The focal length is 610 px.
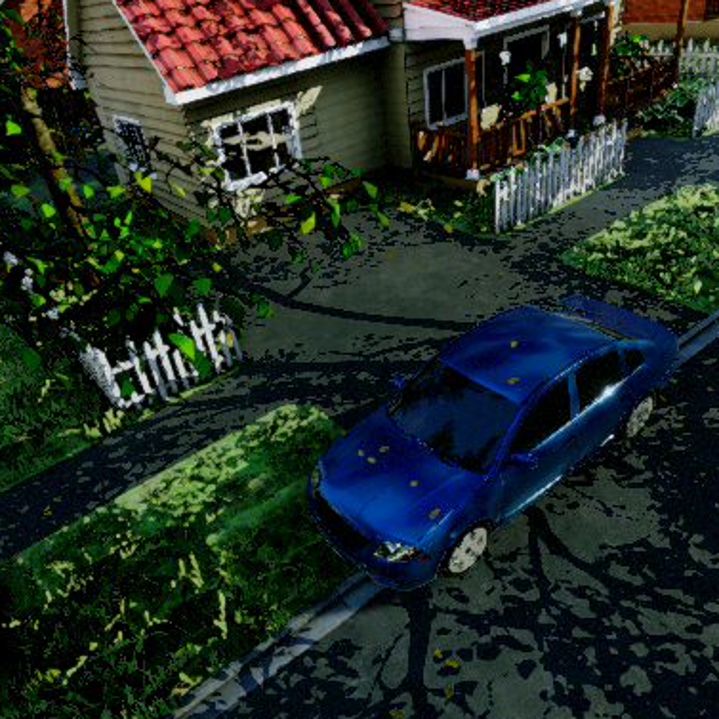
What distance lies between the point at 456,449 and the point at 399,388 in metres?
1.10

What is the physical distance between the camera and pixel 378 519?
5.62m

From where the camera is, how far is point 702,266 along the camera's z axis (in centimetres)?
1022

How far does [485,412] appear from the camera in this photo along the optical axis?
22.9 feet

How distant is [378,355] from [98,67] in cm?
1122

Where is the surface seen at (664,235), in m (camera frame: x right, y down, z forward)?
(5.21, -2.13, 11.01)

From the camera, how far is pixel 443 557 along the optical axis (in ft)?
18.3

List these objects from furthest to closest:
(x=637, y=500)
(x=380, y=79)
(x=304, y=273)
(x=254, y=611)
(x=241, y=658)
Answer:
1. (x=380, y=79)
2. (x=304, y=273)
3. (x=637, y=500)
4. (x=254, y=611)
5. (x=241, y=658)

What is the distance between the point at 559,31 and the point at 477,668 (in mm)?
16258

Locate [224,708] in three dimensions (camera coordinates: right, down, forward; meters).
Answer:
(-1.18, 3.00, 5.13)

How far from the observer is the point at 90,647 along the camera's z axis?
5.59 meters

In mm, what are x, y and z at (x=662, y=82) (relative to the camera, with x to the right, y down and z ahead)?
(7974, -7338, 16994)

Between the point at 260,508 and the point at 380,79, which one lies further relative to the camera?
the point at 380,79

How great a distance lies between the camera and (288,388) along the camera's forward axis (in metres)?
8.71

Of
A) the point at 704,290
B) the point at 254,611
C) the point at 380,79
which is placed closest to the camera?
the point at 254,611

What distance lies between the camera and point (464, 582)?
5935mm

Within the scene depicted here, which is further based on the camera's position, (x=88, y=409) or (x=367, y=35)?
(x=367, y=35)

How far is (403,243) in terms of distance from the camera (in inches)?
485

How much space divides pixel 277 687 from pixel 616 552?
135 inches

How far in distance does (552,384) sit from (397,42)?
10421 millimetres

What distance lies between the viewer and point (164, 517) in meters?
6.91

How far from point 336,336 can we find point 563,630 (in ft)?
18.1
